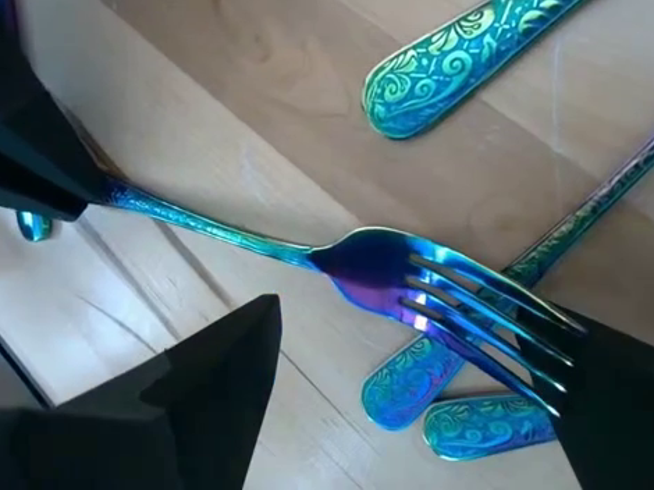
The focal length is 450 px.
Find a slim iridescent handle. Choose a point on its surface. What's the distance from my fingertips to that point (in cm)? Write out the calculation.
Where the fingertips would meet: pixel (406, 314), depth ≈ 10.9 cm
Slim iridescent handle: pixel (418, 84), depth ≈ 10.3 cm
Ahead = object depth − fingertip depth = 10.3 − 10.9 = -0.6 cm
Right of the fingertips ≈ 0.2 cm
Down from the fingertips ≈ -5.3 cm
Straight-line distance = √(ahead² + right² + down²) = √((-0.6)² + 0.2² + (-5.3)²) = 5.3 cm
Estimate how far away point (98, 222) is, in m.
0.176
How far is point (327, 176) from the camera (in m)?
0.122
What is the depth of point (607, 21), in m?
0.085
